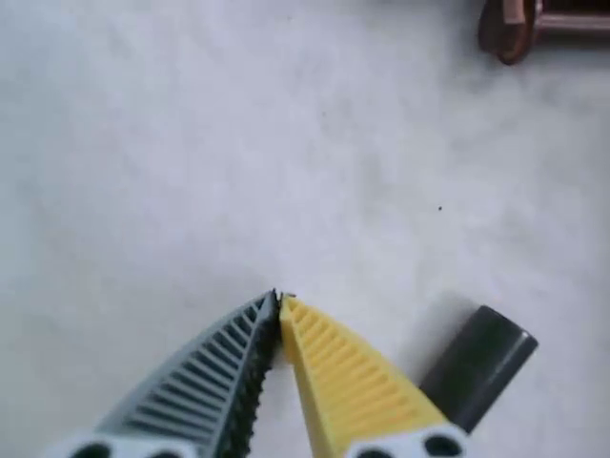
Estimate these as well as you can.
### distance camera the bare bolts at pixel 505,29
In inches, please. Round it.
5 inches

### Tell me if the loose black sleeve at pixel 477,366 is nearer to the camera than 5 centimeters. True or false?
False

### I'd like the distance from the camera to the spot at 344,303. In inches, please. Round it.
5 inches

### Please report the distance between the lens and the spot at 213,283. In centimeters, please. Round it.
14 centimeters

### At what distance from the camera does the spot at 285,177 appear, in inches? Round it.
5 inches

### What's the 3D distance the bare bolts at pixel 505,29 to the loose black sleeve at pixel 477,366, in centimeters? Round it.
9 centimeters

